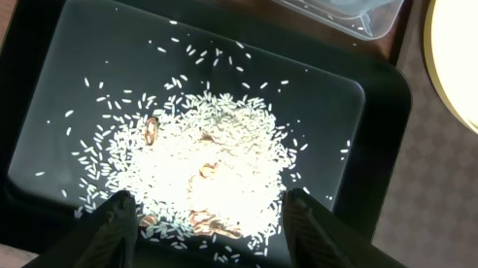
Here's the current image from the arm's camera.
Prompt: Horizontal alignment with the black tray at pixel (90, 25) requires moving which way, left or right?
Response: Left.

Prompt: distance from fingertips to the pale yellow plate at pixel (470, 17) in inches?
Response: 11.4in.

Prompt: Tell me the along-axis distance from the gripper's tips to the black tray. In inches, please.
Response: 6.5in.

